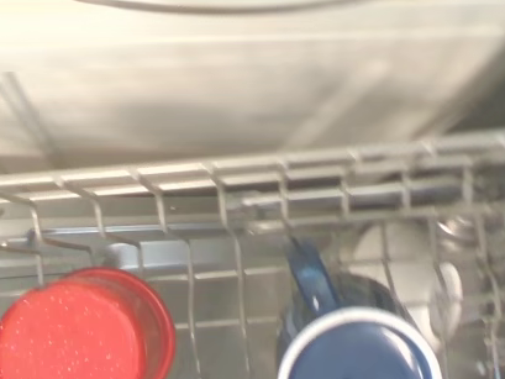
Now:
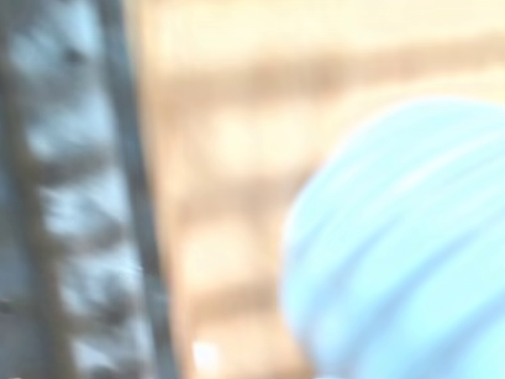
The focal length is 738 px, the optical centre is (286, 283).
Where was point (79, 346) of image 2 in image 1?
out of view
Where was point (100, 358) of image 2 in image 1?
out of view
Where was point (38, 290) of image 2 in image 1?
out of view
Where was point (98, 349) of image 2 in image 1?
out of view
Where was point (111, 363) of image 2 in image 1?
out of view
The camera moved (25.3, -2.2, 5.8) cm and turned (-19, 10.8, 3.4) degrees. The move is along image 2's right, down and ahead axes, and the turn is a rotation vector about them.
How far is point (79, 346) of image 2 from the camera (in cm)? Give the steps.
In image 1: out of view, so can't triangulate
Depth ≈ 26.8 cm
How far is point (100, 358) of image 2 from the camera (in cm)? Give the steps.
In image 1: out of view, so can't triangulate
Depth ≈ 27.2 cm
